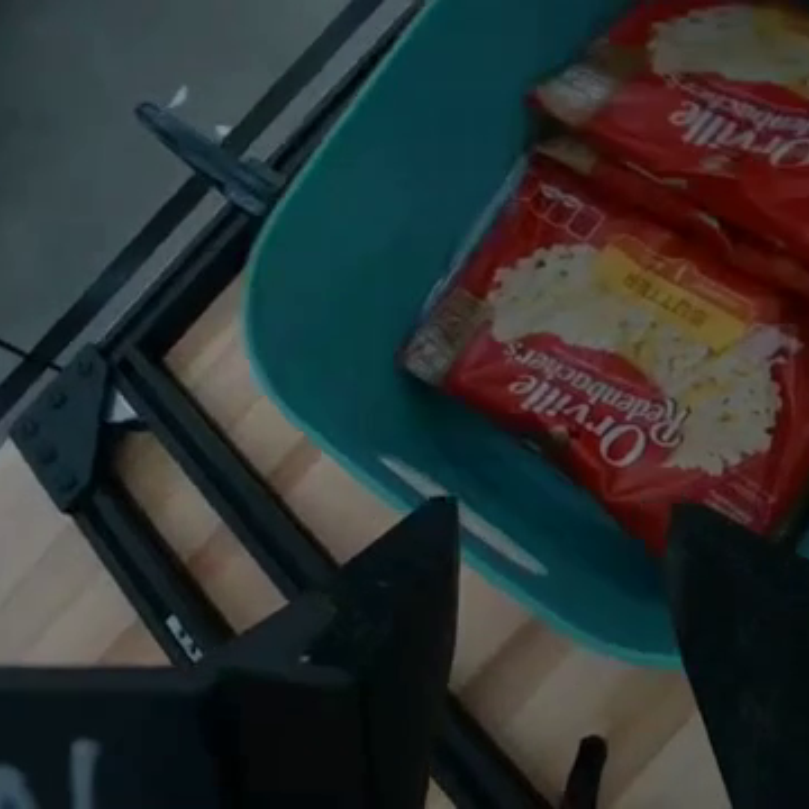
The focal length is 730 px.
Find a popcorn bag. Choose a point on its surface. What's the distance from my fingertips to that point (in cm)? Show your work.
Where the fingertips would meet: at (574, 538), depth ≈ 11.0 cm
Popcorn bag: at (673, 378), depth ≈ 25.5 cm
Forward = object depth - fingertip depth = 25.5 - 11.0 = 14.5 cm
Right of the fingertips ≈ 4.8 cm
Down from the fingertips ≈ -3.1 cm
Total distance = sqrt(forward^2 + right^2 + down^2) = sqrt(14.5^2 + 4.8^2 + (-3.1)^2) = 15.6 cm
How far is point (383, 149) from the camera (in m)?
0.24
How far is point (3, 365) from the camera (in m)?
1.48
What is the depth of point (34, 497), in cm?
35.8
